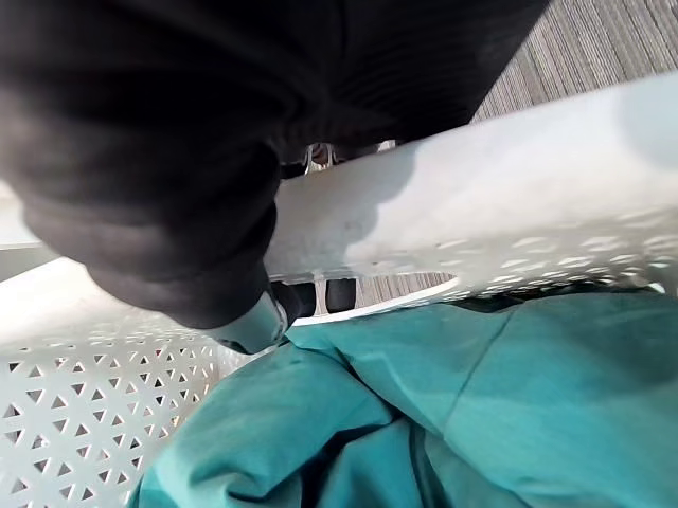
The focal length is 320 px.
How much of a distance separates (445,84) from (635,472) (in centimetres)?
13.3

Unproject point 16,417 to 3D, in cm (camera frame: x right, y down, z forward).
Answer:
(-16.3, 7.8, 16.2)

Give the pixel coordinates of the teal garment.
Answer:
(423, 424)

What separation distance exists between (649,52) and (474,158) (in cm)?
68.7

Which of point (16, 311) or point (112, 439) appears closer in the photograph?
point (16, 311)

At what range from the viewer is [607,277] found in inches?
5.55

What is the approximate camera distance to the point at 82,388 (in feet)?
0.622

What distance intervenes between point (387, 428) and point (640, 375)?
9.5 cm

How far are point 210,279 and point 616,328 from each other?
0.512 feet

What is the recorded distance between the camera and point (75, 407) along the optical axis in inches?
7.28

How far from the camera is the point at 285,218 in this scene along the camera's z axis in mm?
80

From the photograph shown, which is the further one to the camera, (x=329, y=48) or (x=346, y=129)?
(x=346, y=129)

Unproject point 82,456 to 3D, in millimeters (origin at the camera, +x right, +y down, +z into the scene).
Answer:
(-143, 108, 181)

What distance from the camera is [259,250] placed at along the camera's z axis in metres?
0.065

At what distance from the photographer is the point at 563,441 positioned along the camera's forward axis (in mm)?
111

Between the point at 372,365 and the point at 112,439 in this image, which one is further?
the point at 112,439

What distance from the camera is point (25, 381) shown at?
16.9cm

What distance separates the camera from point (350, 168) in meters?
0.071
